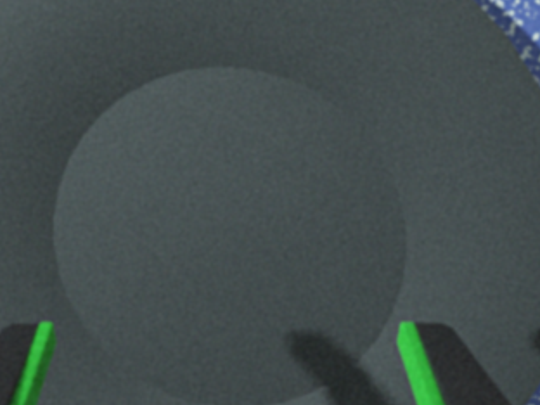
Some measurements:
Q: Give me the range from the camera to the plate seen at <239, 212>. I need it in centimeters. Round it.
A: 17 centimeters or so.
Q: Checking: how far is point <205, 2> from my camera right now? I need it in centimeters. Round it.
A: About 16 centimeters.
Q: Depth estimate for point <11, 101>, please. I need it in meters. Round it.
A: The depth is 0.16 meters.
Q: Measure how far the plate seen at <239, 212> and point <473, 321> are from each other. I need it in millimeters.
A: About 67 millimeters, straight-line.
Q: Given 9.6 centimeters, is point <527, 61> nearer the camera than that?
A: No.
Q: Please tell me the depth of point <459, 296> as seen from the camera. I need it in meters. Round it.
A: Roughly 0.17 meters from the viewpoint.
